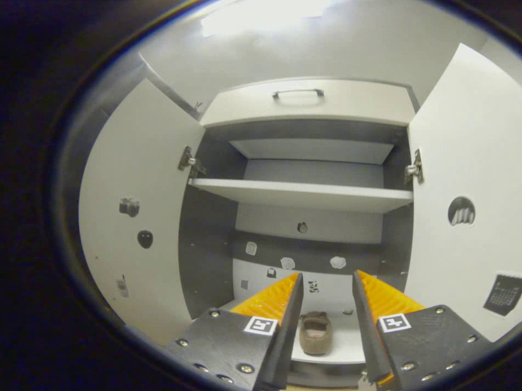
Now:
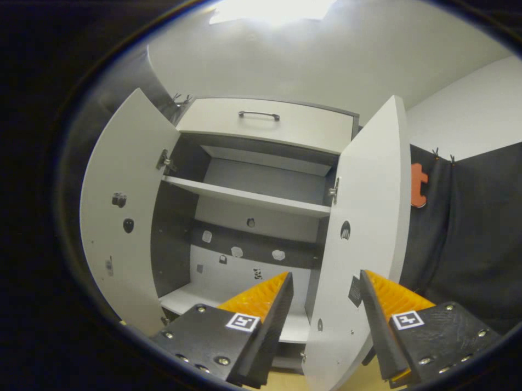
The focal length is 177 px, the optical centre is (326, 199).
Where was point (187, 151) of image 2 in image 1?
[215, 149]
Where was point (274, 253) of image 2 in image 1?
[333, 261]
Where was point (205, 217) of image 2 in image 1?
[247, 226]
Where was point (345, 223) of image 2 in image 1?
[458, 200]
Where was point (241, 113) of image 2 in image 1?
[276, 94]
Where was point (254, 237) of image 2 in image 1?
[307, 244]
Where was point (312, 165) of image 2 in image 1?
[370, 148]
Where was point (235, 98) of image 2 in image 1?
[265, 83]
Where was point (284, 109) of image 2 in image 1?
[326, 85]
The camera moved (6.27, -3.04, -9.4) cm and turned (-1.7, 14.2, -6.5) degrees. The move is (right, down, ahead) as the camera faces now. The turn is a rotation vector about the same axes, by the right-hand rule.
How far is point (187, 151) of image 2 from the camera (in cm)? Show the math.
Match in image 1: (215, 149)
Lens distortion: too large to triangulate
Depth ≈ 39.1 cm
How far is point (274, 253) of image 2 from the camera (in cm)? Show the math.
Match in image 1: (333, 261)
Lens distortion: too large to triangulate
Depth ≈ 57.7 cm
